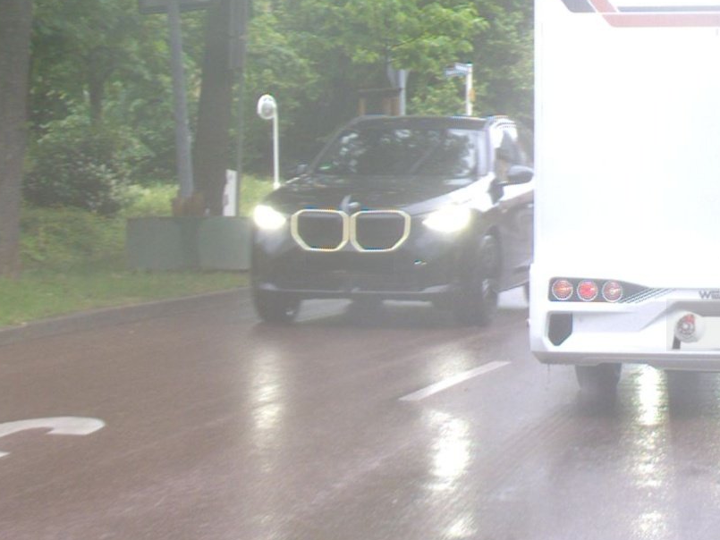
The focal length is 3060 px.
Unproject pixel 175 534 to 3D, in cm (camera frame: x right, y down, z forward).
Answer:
(-70, 100, 1174)

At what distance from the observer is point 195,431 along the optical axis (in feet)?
52.0

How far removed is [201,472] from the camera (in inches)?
553

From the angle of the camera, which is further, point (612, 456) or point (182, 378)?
point (182, 378)

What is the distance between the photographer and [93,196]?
1796 inches

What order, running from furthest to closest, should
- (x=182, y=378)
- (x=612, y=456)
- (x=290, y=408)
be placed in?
(x=182, y=378), (x=290, y=408), (x=612, y=456)

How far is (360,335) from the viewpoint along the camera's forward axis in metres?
23.1

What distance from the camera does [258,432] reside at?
15.9m

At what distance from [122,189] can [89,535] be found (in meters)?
34.2

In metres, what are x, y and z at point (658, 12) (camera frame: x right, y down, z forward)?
(1.55, -1.33, 15.81)

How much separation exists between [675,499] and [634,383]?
2.92 meters

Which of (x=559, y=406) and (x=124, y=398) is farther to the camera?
(x=124, y=398)

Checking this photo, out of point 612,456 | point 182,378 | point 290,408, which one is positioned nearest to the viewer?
point 612,456

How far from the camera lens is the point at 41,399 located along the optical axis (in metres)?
17.3

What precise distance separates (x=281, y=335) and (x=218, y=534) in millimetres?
10719

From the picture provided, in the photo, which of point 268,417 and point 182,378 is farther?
point 182,378

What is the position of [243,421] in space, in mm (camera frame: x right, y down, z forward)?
(-607, 787, 16116)

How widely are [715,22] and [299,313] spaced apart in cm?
910

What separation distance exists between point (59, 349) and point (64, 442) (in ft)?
20.7

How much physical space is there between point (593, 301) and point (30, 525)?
4.70 metres

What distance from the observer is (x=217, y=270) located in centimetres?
2833

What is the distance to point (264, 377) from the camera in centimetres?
1907

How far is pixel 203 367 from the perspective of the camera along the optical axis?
19.7 metres
